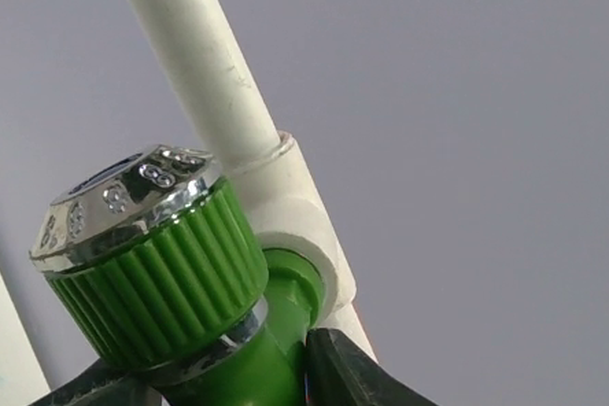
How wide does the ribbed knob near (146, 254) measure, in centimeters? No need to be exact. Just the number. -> 3
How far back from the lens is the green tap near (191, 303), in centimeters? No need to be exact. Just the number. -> 9
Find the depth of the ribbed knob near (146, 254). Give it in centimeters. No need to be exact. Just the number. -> 9
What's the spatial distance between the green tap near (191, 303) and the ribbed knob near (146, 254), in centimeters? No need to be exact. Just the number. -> 1
